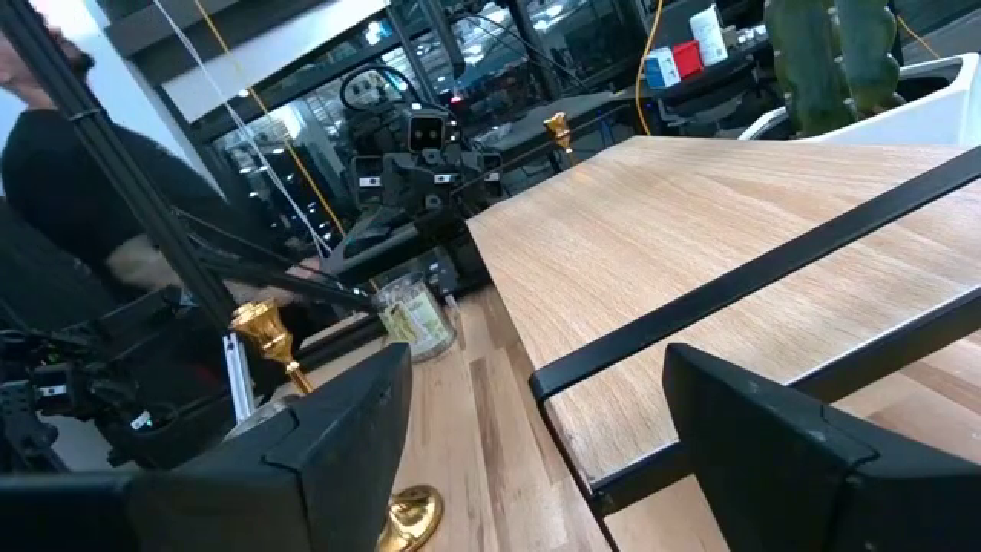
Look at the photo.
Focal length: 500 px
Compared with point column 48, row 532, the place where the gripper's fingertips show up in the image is higher.
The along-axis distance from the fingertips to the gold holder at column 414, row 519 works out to 18 cm.
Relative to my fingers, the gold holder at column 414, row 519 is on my left.
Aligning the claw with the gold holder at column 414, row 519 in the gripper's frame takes 7 cm to the left and 24 cm down.
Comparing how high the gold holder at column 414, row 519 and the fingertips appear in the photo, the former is lower.
